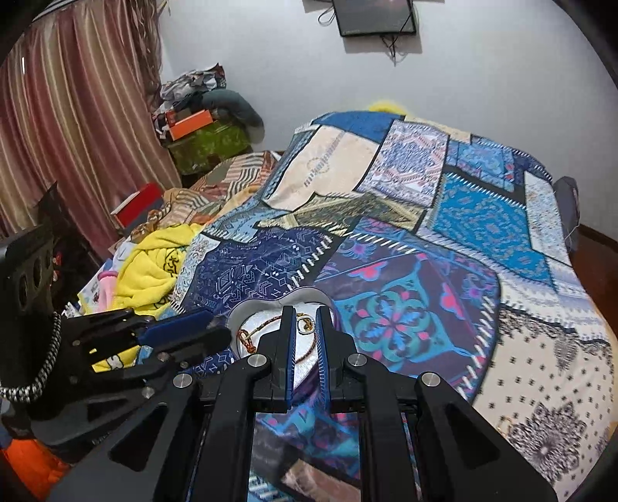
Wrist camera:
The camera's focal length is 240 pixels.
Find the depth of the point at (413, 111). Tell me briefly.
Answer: The depth of the point at (413, 111) is 40.2 inches.
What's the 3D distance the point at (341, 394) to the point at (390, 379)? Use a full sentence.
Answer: From the point at (341, 394) to the point at (390, 379) it is 0.7 inches.
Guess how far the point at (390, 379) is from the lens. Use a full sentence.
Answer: Along the camera's viewing axis, the point at (390, 379) is 2.6 inches out.
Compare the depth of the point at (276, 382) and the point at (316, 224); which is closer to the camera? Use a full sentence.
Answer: Of the point at (276, 382) and the point at (316, 224), the one in front from the camera's view is the point at (276, 382).
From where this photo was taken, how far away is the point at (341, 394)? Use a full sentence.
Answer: The camera sees the point at (341, 394) at a depth of 2.6 inches.
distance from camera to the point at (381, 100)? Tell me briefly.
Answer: The depth of the point at (381, 100) is 41.8 inches.
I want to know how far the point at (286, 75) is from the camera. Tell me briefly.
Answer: The point at (286, 75) is at a depth of 46.2 inches.
